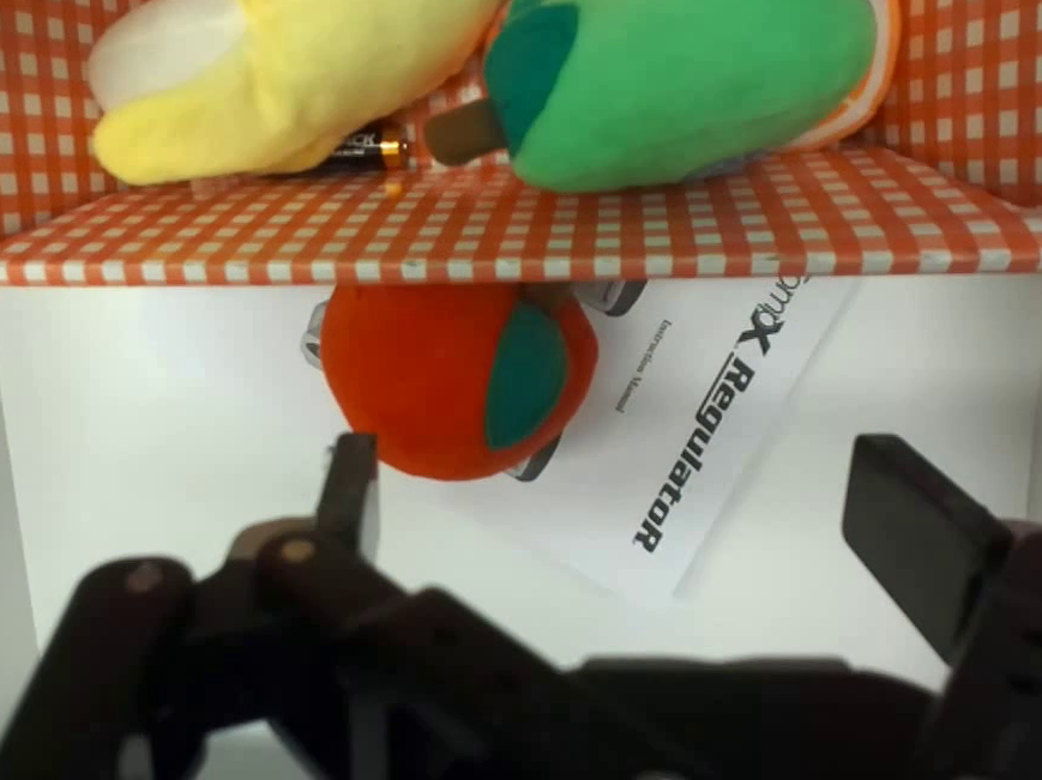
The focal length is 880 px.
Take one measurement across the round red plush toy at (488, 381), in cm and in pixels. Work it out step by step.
True span ≈ 7.7 cm
Edge pixels: (329, 385), (593, 380)
Apparent span = √((593 - 329)² + (385 - 380)²) = 264 px
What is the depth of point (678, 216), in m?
0.203
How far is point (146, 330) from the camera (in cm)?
33.0
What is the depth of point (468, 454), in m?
0.239
